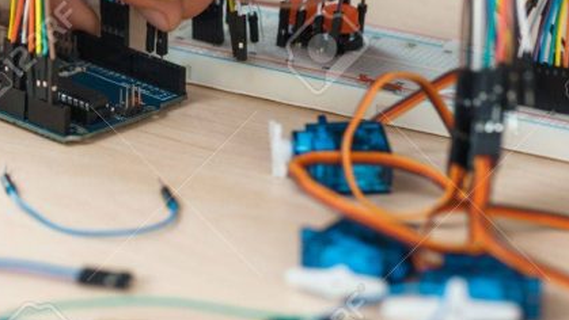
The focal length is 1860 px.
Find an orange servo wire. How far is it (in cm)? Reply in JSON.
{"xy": [466, 202], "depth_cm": 44.8}
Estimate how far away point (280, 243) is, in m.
0.448
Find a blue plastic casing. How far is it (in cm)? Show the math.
Location: (481, 282)
Opposite edges: (393, 286), (541, 292)
Size in pixels = √((541 − 393)² + (292 − 286)²) = 148 px
True size ≈ 3.3 cm
Depth = focal length × true size / size in pixels = 1860 × 3.3 / 148 = 41.5 cm
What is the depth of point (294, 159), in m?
0.476
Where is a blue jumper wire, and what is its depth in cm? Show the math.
Location: (91, 231)
Opposite edges: (7, 195), (173, 223)
Size in pixels = √((173 − 7)² + (223 − 195)²) = 168 px
True size ≈ 4.2 cm
Depth = focal length × true size / size in pixels = 1860 × 4.2 / 168 = 46.5 cm
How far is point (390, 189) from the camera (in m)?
0.475
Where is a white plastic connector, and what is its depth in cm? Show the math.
Location: (454, 311)
Opposite edges: (382, 307), (522, 316)
Size in pixels = √((522 − 382)² + (316 − 307)²) = 140 px
True size ≈ 3.1 cm
Depth = focal length × true size / size in pixels = 1860 × 3.1 / 140 = 41.2 cm
